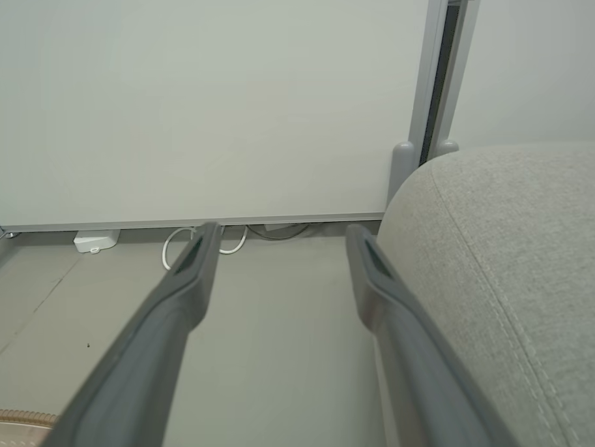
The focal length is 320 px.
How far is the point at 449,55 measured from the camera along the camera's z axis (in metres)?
0.521

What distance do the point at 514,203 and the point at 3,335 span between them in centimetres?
83.6

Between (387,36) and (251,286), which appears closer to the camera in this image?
(387,36)

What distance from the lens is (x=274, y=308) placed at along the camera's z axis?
61.5 cm

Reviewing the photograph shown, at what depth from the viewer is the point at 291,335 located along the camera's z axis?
567 millimetres

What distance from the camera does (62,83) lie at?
1.764ft

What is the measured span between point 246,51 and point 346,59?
16.5 cm

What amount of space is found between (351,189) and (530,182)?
420 millimetres

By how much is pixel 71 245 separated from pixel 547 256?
3.101ft

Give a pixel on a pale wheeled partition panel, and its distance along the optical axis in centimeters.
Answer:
(164, 101), 56.0 centimeters

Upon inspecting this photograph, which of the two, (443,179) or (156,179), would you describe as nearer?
(443,179)

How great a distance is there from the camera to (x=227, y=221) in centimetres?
72.1

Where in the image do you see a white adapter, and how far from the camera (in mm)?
[95,241], 759 mm

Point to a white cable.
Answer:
(165, 249)

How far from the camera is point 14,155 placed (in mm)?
622

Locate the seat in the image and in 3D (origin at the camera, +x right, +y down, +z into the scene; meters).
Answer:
[575,258], at (0.167, 0.021, 0.192)

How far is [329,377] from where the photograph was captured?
0.504 m

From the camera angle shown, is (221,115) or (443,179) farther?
(221,115)

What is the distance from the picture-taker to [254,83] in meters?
0.543

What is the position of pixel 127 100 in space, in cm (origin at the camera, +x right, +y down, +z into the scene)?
(-30.8, -22.3, 55.7)

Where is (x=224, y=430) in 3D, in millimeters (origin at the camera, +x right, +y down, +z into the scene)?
(-104, 293, 448)
